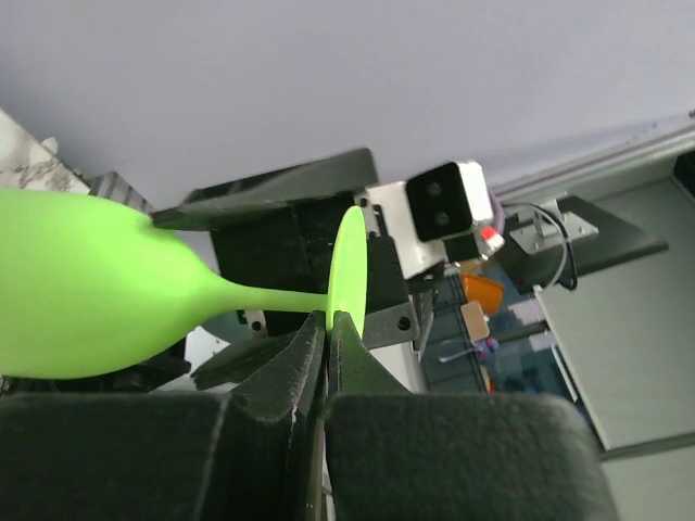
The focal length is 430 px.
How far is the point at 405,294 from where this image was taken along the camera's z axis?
23.4cm

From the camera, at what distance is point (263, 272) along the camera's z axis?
0.750 ft

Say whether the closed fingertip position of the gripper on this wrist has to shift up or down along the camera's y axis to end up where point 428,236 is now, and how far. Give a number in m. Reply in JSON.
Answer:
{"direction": "up", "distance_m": 0.037}

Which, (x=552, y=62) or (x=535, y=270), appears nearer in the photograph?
(x=552, y=62)

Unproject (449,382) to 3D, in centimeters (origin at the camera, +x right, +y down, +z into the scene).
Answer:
(51.6, 61.7, 224.2)

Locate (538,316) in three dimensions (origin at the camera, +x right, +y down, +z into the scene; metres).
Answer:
(1.171, 0.317, 2.655)

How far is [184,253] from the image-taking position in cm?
17.2

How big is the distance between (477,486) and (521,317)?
9.455ft

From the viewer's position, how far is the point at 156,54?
1.649 ft

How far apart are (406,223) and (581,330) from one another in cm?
264.0

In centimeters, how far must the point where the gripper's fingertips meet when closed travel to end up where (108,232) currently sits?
8.9

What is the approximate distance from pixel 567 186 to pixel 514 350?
2121 millimetres

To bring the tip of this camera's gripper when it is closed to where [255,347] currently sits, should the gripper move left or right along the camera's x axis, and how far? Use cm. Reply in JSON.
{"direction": "left", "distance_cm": 3.5}

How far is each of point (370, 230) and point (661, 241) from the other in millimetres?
545

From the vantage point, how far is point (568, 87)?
582 millimetres

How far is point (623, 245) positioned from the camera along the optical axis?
0.616m

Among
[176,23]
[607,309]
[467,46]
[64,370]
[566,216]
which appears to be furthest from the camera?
[607,309]

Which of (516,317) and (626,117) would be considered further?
(516,317)

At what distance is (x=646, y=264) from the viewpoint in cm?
258.6

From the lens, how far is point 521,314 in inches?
106.21

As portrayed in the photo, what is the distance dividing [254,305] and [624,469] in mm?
2597

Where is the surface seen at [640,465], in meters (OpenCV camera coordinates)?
(1.437, 0.992, 2.092)

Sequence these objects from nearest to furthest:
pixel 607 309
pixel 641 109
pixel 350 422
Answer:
1. pixel 350 422
2. pixel 641 109
3. pixel 607 309

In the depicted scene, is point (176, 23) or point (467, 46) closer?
point (176, 23)

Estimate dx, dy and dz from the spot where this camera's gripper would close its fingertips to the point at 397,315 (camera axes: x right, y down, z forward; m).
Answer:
(0.032, 0.008, 0.082)

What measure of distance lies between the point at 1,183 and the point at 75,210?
0.414m

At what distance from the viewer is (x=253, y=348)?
0.609 feet
